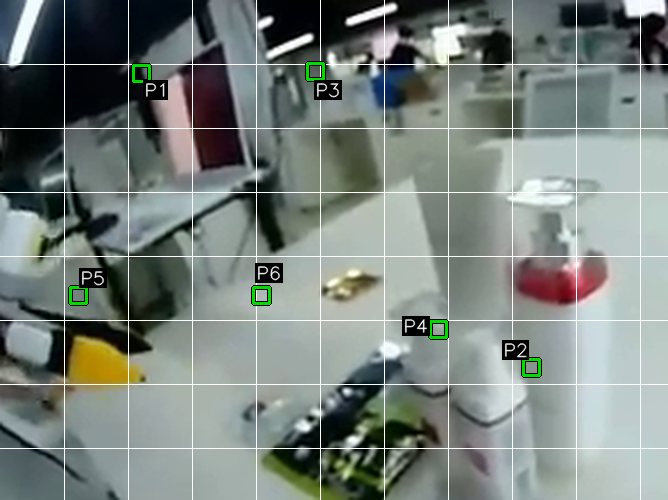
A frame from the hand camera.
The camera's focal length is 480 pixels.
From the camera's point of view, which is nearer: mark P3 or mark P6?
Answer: mark P6
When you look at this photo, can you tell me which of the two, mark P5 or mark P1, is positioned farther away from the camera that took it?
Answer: mark P1
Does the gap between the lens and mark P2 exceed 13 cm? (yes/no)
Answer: yes
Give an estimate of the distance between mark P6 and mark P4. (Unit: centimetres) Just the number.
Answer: 45.7
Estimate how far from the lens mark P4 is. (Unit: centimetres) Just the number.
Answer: 20.9
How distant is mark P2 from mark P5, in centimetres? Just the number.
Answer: 178.5
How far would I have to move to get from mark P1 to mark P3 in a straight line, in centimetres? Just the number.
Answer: 197.2
